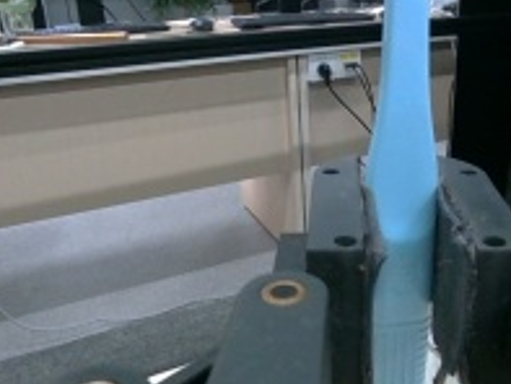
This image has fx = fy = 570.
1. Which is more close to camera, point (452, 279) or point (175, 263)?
point (452, 279)
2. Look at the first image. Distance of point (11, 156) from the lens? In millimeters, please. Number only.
1424
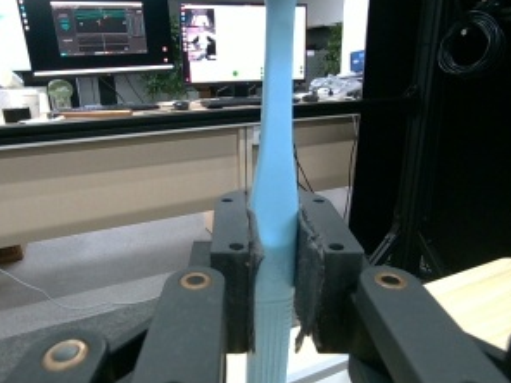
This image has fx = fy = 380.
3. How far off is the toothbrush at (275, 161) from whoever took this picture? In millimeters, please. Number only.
90
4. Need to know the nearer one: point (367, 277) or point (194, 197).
point (367, 277)
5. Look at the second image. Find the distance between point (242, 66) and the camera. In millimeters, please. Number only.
1765
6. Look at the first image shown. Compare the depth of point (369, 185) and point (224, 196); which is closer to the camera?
point (369, 185)
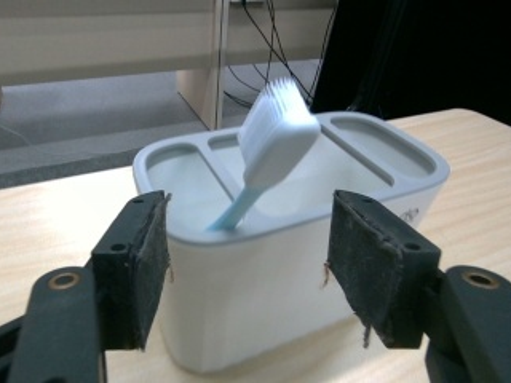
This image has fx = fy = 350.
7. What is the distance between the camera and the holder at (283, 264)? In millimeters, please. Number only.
150
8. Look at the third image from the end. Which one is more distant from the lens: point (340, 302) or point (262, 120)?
point (262, 120)
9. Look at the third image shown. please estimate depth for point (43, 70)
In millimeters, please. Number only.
1207
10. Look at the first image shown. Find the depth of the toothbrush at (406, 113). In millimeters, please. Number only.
86
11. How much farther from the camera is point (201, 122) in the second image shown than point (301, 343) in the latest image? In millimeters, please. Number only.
770
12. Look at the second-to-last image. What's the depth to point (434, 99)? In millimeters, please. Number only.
1260
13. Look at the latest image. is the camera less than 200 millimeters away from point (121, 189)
No.
